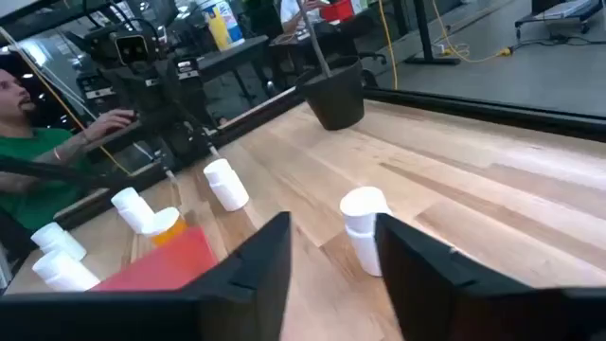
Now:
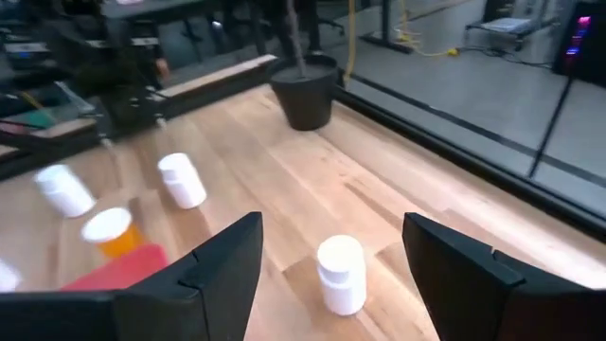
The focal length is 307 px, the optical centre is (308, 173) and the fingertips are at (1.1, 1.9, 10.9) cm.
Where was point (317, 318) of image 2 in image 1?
[354, 282]
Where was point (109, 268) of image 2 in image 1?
[158, 253]
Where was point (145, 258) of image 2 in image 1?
[187, 240]
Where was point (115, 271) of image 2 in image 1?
[164, 255]
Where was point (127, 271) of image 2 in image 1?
[173, 255]
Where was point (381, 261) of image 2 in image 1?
[421, 223]
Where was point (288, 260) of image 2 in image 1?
[324, 236]
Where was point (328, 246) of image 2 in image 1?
[349, 198]
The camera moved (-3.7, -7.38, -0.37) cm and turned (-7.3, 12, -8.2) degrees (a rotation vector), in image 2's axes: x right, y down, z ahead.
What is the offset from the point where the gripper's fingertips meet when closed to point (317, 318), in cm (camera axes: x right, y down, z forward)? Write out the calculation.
In image 1: (354, 282)
Lens distortion: small
Without the rotation = (354, 282) rotated by (7.3, -12, 8.2) degrees = (276, 240)
Parallax in y = 240 − 318 = -78 px
Pixels from centre = 240 − 173 = 67 px
Depth = (focal length × move down − pixels from centre × move ahead) ÷ parallax = (307 × (-7.38) − 67 × (-0.37)) ÷ (-78) = (-2265.66 − (-24.79)) ÷ (-78) = -2240.87 ÷ (-78) = 28.7 cm
Right of the camera = (x − centre x) × depth ÷ focal length = (317 − 308) × 28.7 ÷ 307 = 0.8 cm
Down from the camera = (y − centre y) × depth ÷ focal length = (318 − 173) × 28.7 ÷ 307 = 13.6 cm
Offset = (right, down, depth) − fingertips = (0.8, 13.6, 28.7) − (1.1, 1.9, 10.9) = (-0.3, 11.7, 17.8) cm
Between the fingers? no
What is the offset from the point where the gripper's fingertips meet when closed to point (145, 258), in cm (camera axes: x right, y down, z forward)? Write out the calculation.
In image 1: (187, 240)
Lens distortion: small
Without the rotation = (187, 240) rotated by (7.3, -12, 8.2) degrees = (101, 181)
Parallax in y = 181 − 258 = -77 px
Pixels from centre = 181 − 173 = 8 px
Depth = (focal length × move down − pixels from centre × move ahead) ÷ parallax = (307 × (-7.38) − 8 × (-0.37)) ÷ (-77) = (-2265.66 − (-2.96)) ÷ (-77) = -2262.7 ÷ (-77) = 29.4 cm
Right of the camera ≈ -15.8 cm
Down from the camera ≈ 8.2 cm
Offset = (right, down, depth) − fingertips = (-15.8, 8.2, 29.4) − (1.1, 1.9, 10.9) = (-16.9, 6.3, 18.5) cm
Between the fingers? no
